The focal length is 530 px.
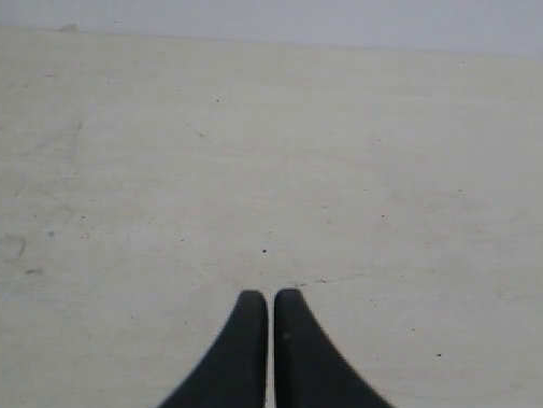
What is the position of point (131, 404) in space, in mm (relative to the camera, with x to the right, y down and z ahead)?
(-72, 103, 280)

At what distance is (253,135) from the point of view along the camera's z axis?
0.490m

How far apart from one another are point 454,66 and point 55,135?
0.462 m

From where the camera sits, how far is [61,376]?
0.951ft

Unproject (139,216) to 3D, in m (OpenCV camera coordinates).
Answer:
(-0.097, 0.009, 0.391)

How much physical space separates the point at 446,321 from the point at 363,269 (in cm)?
6.2

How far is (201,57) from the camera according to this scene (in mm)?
615

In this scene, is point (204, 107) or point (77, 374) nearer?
point (77, 374)

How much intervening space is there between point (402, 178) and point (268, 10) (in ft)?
0.972

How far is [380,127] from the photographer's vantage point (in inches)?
20.28

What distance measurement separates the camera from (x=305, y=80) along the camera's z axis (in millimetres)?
587

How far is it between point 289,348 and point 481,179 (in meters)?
0.408

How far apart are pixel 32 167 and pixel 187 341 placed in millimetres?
217

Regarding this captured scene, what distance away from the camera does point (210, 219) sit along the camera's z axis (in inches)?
15.52

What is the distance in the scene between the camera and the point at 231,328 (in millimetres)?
99

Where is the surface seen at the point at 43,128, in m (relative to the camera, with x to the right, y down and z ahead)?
(-0.203, -0.067, 0.475)

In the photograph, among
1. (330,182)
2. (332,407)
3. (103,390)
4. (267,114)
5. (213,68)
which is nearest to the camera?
(332,407)

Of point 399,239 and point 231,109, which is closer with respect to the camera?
point 399,239

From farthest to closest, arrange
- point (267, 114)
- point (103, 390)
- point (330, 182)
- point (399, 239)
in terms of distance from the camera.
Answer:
point (267, 114) > point (330, 182) > point (399, 239) > point (103, 390)

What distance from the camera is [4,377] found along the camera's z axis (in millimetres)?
288

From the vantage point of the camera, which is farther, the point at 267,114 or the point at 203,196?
the point at 267,114

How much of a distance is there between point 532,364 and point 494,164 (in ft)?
0.700

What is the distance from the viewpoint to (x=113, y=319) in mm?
320
